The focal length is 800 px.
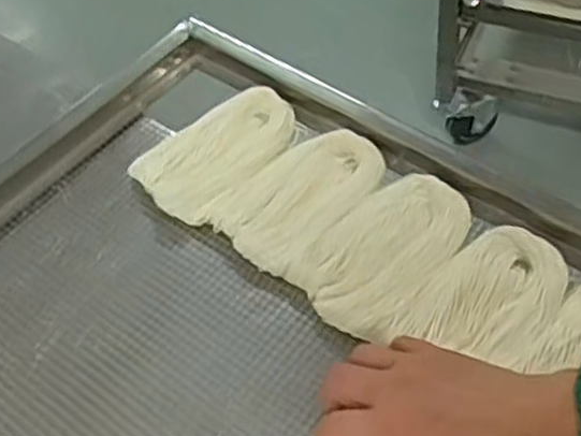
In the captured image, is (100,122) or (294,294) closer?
(294,294)

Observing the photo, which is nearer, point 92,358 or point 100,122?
point 92,358

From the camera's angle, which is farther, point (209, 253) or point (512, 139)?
point (512, 139)

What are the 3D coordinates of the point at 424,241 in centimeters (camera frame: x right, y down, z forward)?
(9.9, 1.7, 58.8)

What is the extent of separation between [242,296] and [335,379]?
0.400 feet

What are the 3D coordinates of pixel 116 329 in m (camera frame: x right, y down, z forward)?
(-0.124, 0.079, 0.578)

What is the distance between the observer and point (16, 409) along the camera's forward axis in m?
0.55

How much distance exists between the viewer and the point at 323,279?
1.857 ft

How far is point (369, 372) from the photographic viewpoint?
471 mm

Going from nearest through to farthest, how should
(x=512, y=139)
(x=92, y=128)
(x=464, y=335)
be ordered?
1. (x=464, y=335)
2. (x=92, y=128)
3. (x=512, y=139)

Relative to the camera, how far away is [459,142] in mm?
1527

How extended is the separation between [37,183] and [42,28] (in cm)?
186.4

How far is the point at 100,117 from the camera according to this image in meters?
0.70

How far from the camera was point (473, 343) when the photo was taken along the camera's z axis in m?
0.53

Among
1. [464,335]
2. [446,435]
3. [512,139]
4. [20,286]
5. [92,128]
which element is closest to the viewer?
[446,435]

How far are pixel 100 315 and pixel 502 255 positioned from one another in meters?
0.29

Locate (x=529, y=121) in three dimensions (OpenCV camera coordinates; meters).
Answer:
(0.478, -0.192, 1.580)

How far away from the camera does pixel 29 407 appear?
1.791 ft

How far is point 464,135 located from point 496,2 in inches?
12.04

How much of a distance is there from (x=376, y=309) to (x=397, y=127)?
0.17 metres

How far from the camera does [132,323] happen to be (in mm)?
580

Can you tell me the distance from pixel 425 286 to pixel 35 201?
0.32 meters

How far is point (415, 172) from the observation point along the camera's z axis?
634mm
